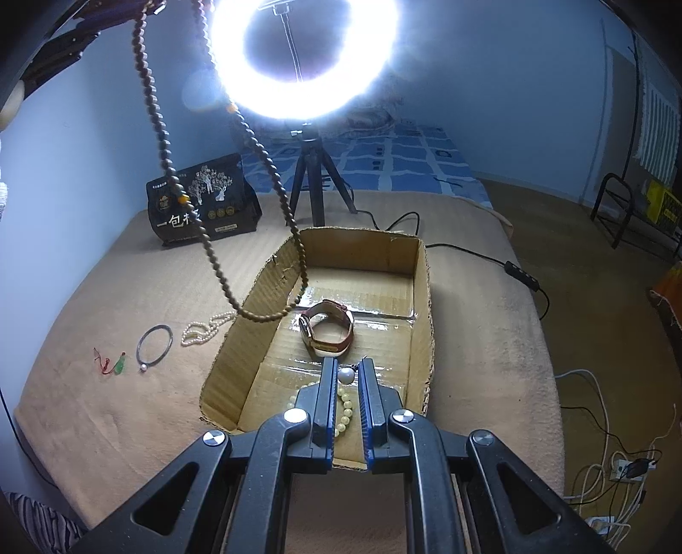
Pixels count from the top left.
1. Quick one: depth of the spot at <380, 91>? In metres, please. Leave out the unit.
0.793
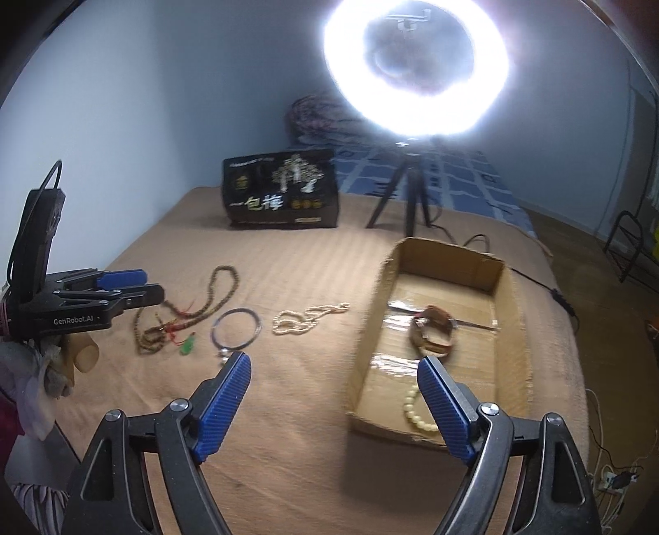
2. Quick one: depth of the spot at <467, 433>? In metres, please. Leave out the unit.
0.063
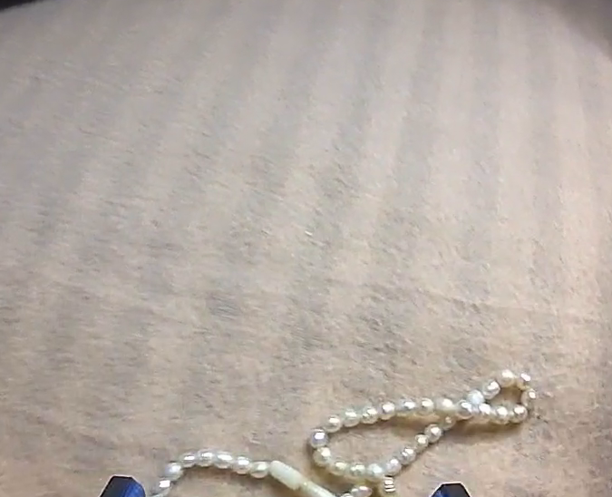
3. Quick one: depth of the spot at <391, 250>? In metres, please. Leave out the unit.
0.155
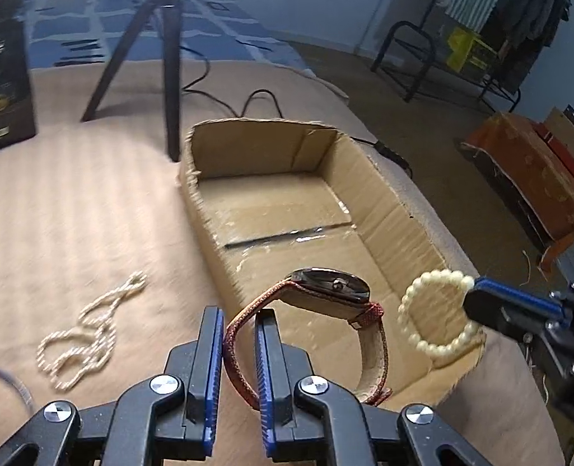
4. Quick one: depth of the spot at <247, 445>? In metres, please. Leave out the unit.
0.189
